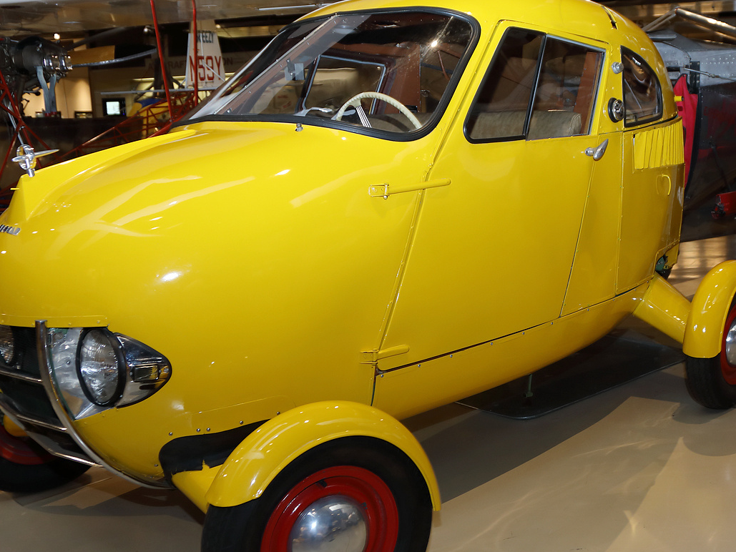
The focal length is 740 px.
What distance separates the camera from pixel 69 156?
981 centimetres

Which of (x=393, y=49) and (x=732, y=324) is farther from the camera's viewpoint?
(x=732, y=324)

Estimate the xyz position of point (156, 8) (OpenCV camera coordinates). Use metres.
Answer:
(-1.84, -2.34, 6.75)

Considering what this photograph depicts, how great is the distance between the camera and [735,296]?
378 centimetres

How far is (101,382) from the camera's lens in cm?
220

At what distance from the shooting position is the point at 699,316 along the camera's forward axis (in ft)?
11.9

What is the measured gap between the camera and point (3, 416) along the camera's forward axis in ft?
10.5

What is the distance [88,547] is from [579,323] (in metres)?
2.26

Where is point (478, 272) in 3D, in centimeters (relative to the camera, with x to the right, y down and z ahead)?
(42, -1, 275)

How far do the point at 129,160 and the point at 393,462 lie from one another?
4.56ft

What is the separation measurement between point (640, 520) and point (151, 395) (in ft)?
6.33

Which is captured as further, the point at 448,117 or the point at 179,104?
the point at 179,104

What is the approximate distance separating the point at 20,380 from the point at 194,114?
1353 mm

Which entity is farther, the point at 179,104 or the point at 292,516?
the point at 179,104

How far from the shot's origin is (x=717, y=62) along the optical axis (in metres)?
5.50

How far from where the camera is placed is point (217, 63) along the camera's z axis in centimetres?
749

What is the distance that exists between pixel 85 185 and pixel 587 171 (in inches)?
77.8

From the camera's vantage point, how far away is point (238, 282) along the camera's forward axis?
2.24m

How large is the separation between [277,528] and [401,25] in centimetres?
196

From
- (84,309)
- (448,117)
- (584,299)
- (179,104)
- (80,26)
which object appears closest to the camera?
(84,309)

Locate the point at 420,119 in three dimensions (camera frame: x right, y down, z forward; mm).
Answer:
(202, -585, 2780)

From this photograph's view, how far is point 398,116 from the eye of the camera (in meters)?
2.85

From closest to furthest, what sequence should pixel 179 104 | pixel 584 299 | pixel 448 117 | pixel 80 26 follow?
pixel 448 117
pixel 584 299
pixel 80 26
pixel 179 104
